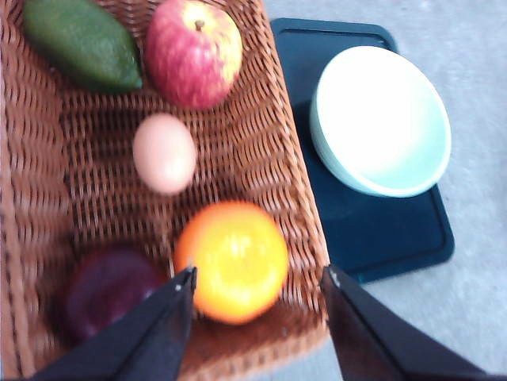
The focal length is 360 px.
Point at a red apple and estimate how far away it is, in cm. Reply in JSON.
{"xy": [194, 48], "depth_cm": 24.3}
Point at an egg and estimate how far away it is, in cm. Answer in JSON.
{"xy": [164, 150], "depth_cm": 25.1}
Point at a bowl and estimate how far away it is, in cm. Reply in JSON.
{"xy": [381, 128], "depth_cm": 37.6}
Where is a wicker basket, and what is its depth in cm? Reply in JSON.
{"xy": [74, 194], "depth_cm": 25.9}
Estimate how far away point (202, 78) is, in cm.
25.4
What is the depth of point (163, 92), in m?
0.274
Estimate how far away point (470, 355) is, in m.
0.363
